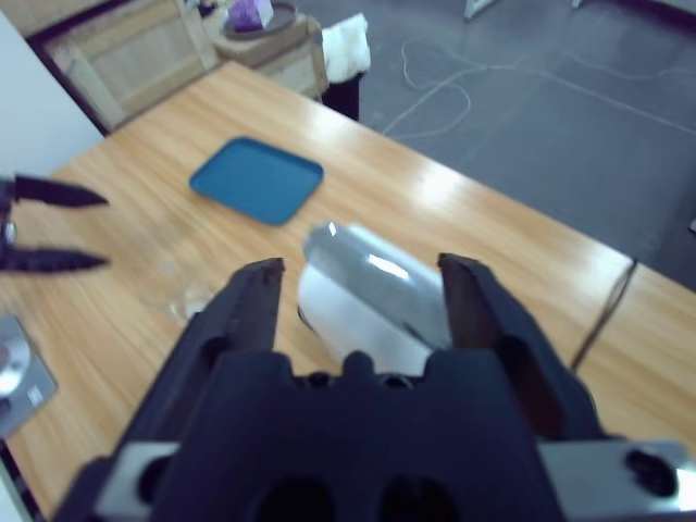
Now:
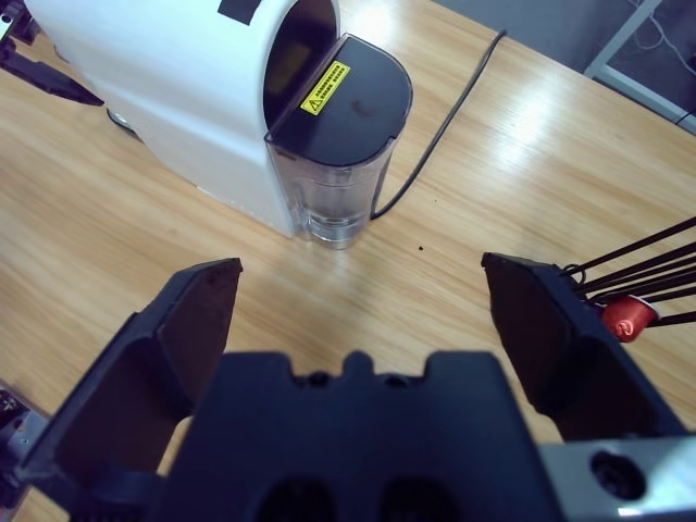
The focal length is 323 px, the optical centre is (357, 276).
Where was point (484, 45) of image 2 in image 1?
[617, 271]
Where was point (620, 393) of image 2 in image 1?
on the gripper
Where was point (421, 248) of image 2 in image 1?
hidden
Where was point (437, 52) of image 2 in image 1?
[571, 276]
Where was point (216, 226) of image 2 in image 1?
hidden
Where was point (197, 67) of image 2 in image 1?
hidden
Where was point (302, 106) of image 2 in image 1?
hidden
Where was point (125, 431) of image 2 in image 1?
on the gripper
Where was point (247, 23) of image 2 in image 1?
hidden
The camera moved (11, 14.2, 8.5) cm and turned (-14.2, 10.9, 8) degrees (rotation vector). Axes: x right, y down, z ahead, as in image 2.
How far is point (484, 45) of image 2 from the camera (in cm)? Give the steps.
Match in image 1: (617, 271)
Lens distortion: small
Without the rotation = (617, 271) rotated by (14.2, -10.9, -8) degrees = (529, 165)
Disparity in y = 165 - 45 = 120 px
Pixels from centre = 165 - 276 = -111 px
Depth = (focal length × move down - pixels from centre × move ahead) / disparity = (323 × 14.2 - (-111) × 8.5) / 120 = (4586.6 - (-943.5)) / 120 = 5530.1 / 120 = 46.1 cm
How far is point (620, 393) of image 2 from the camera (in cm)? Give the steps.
Match in image 1: it moves with the camera, so can't triangulate
Depth by eye ≈ 6.4 cm
